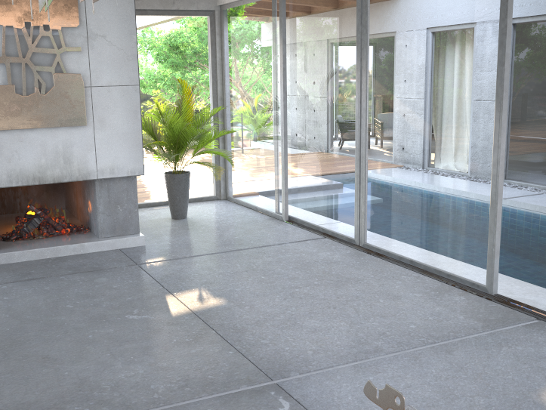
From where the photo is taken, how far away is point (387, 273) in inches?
239

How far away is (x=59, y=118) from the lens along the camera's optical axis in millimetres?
6530

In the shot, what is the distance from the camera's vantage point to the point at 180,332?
4.72m

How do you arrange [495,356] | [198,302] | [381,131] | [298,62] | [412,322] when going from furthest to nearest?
[298,62] > [381,131] > [198,302] > [412,322] > [495,356]

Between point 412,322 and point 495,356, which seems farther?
point 412,322

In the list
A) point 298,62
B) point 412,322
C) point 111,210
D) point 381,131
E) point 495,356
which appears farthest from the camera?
point 298,62

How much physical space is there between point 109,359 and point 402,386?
1.84 metres

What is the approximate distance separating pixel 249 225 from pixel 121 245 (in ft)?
5.57

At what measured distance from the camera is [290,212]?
832 cm

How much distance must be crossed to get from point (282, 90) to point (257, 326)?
153 inches

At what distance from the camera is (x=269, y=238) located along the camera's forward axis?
24.4ft

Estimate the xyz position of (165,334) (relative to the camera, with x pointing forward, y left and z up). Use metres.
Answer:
(4.68, 0.76, -0.92)

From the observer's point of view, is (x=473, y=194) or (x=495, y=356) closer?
(x=495, y=356)

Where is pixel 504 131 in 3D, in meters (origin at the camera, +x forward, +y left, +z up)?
(5.21, -1.75, 0.55)

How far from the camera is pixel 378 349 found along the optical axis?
441 centimetres

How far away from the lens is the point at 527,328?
4764 millimetres

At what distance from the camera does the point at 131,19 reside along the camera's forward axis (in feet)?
22.1

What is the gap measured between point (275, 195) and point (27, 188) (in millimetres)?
3211

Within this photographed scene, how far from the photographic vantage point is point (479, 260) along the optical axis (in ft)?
18.2

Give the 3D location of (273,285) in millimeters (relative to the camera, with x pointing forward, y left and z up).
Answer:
(5759, 2, -695)

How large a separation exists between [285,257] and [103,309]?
2.08 meters

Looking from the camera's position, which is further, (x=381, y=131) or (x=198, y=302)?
(x=381, y=131)

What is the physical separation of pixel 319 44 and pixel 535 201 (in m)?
3.89
